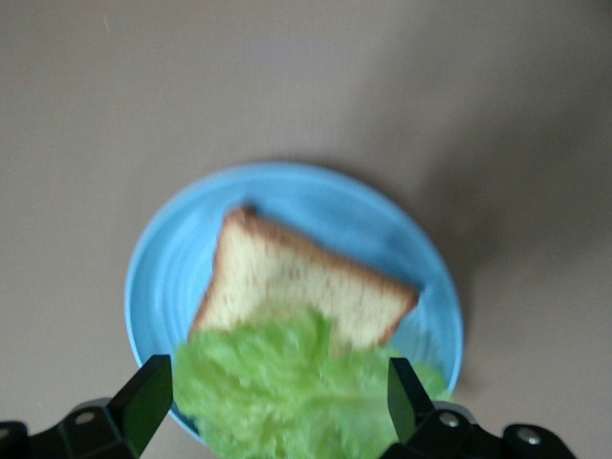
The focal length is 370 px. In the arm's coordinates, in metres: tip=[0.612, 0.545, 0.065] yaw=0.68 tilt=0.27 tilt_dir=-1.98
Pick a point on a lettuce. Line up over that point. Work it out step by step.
Lettuce: pixel (262, 389)
Where the gripper would land: (297, 338)
Gap right in the picture ≈ -0.014 m
Gap up in the picture ≈ -0.021 m
Picture right, in the arm's axes = (cos(yaw), sin(yaw)) = (cos(0.68), sin(0.68)) = (0.778, 0.629)
Picture up, in the arm's axes = (-sin(yaw), cos(yaw)) = (-0.629, 0.778)
Move = gap right * picture right + gap up * picture up = -0.014 * (0.778, 0.629) + (-0.021) * (-0.629, 0.778) = (0.002, -0.025) m
Goal = tip + move = (0.612, 0.545) + (0.002, -0.025) = (0.614, 0.520) m
Distance to move = sqrt(0.002^2 + (-0.025)^2) = 0.025 m
Lined up before moving (within 0.02 m)? 0.025 >= 0.02, so no
